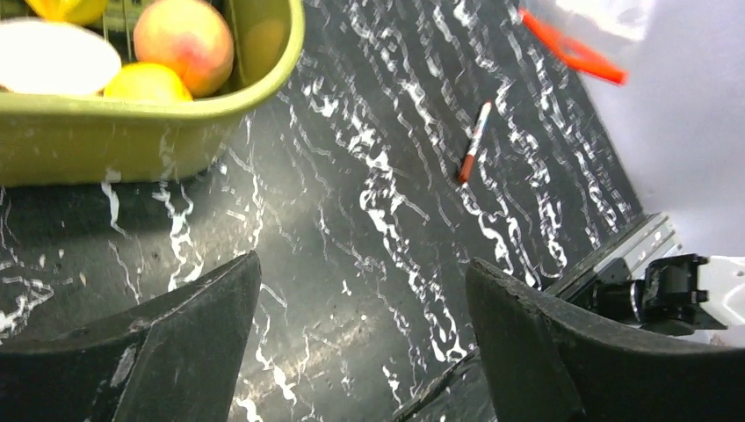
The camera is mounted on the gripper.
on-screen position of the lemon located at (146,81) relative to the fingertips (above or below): above
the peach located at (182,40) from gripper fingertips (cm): 23
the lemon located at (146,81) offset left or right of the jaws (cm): left: 15
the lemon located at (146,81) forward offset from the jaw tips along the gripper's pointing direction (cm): 15
